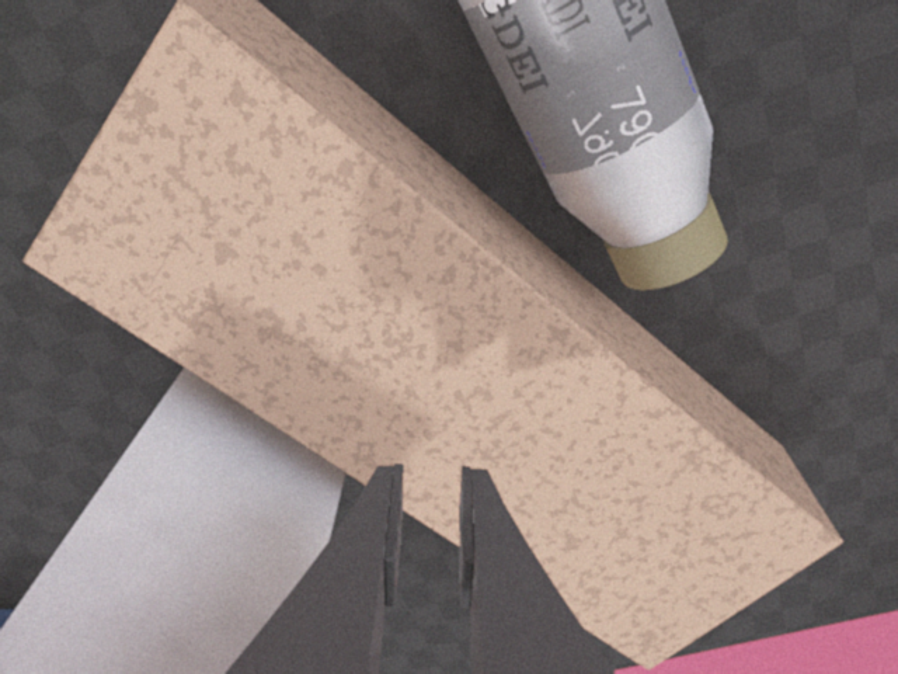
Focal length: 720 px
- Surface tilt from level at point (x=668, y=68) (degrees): 43 deg
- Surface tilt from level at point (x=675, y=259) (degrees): 2 deg
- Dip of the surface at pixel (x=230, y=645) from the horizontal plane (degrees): 90 deg
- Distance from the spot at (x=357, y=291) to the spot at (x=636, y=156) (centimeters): 7.4 centimetres
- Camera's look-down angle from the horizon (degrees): 62 deg
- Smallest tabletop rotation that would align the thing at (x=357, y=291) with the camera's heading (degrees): 53 deg
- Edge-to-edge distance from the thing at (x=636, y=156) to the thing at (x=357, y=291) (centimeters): 1.1 centimetres
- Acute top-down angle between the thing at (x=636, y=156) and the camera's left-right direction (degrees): 61 deg
